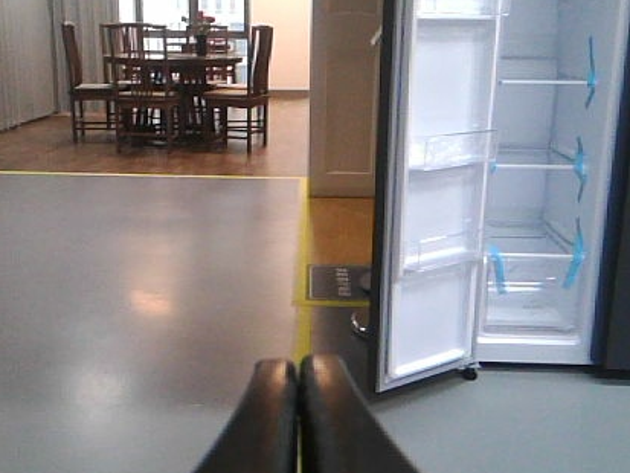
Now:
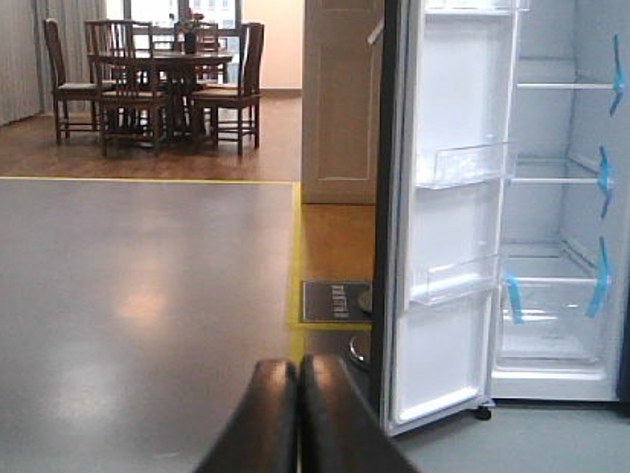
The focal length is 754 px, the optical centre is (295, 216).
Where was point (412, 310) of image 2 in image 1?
[405, 277]
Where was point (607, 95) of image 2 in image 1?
[583, 90]
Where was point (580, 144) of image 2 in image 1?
[561, 134]
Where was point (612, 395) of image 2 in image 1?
[585, 359]
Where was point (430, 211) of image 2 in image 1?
[421, 190]
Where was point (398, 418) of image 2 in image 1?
[393, 373]
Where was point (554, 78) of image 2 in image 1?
[538, 75]
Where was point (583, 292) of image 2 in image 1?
[560, 266]
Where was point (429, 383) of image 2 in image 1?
[420, 344]
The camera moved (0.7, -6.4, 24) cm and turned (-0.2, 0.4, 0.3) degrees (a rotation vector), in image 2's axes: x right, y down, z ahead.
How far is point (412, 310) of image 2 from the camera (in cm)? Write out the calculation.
Match in image 1: (405, 277)
Lens distortion: small
Without the rotation = (405, 277) rotated by (0.2, -0.4, -0.3) degrees = (400, 274)
Parallax in y = 274 - 310 = -36 px
Pixels from centre = 274 - 216 = 58 px
Depth = (focal length * move down - pixels from centre * move ahead) / parallax = (754 * (-6.4) - 58 * 24) / (-36) = (-4825.6 - 1392) / (-36) = -6217.6 / (-36) = 172.7 cm
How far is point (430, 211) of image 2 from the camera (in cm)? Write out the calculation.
Match in image 1: (421, 190)
Lens distortion: small
Without the rotation = (421, 190) rotated by (0.2, -0.4, -0.3) degrees = (415, 187)
Parallax in y = 187 - 211 = -24 px
Pixels from centre = 187 - 216 = -29 px
Depth = (focal length * move down - pixels from centre * move ahead) / parallax = (754 * (-6.4) - (-29) * 24) / (-24) = (-4825.6 - (-696)) / (-24) = -4129.6 / (-24) = 172.1 cm
